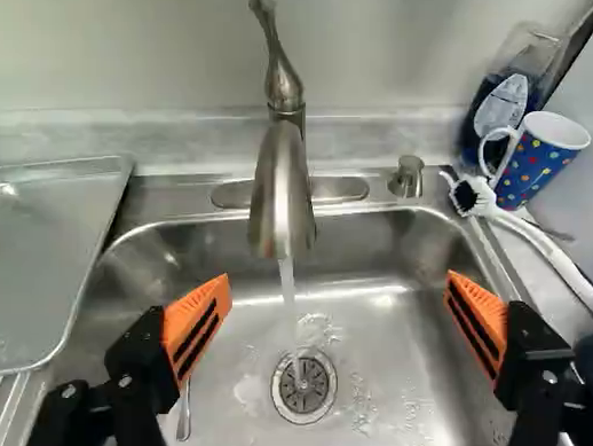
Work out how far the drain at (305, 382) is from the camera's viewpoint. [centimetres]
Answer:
49.2 centimetres or so.
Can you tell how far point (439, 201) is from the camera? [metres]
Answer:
About 0.446 metres.
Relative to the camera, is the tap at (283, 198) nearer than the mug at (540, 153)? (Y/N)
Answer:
Y
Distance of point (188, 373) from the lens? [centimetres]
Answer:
I'd estimate 14.4 centimetres.
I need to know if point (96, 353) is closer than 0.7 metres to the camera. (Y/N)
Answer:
Y
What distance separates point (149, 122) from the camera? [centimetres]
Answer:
Approximately 45.2 centimetres.
